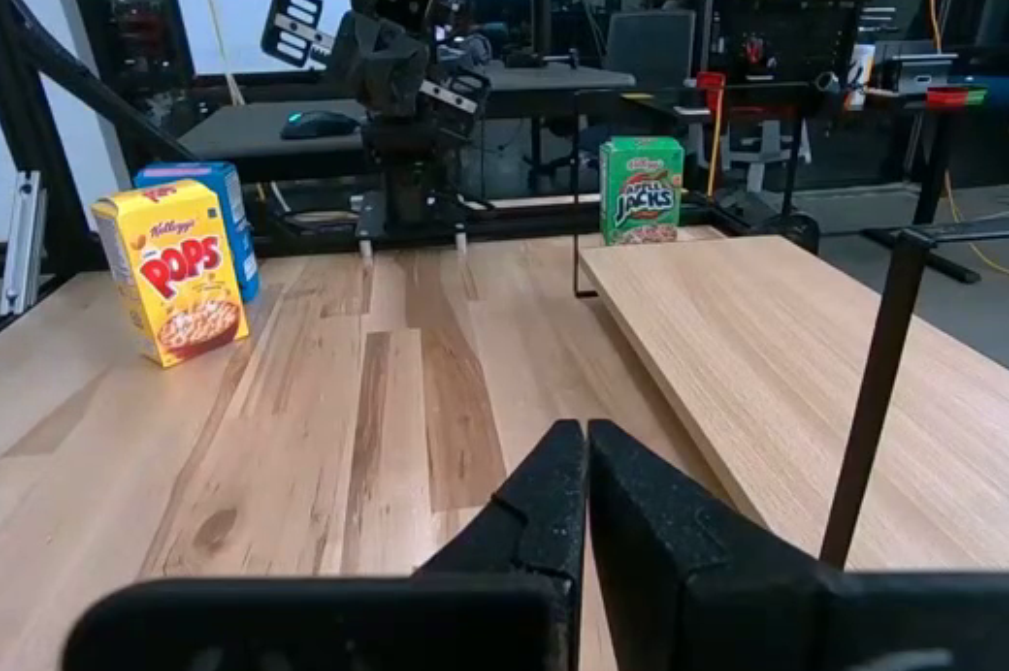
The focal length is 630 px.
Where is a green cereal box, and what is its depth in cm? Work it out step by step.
Pixel: (641, 159)
Opposite edges: (602, 191), (680, 191)
Apparent span = 680 - 602 = 78 px
True span ≈ 7.8 cm
Depth = focal length × true span / apparent span = 630 × 7.8 / 78 = 63.0 cm
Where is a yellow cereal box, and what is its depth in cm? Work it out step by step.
Pixel: (162, 225)
Opposite edges: (149, 186), (198, 352)
Apparent span = √((198 - 149)² + (352 - 186)²) = 173 px
True span ≈ 12.8 cm
Depth = focal length × true span / apparent span = 630 × 12.8 / 173 = 46.6 cm
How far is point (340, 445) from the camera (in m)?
0.39
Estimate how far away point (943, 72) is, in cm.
281.4
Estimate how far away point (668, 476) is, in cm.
8.1
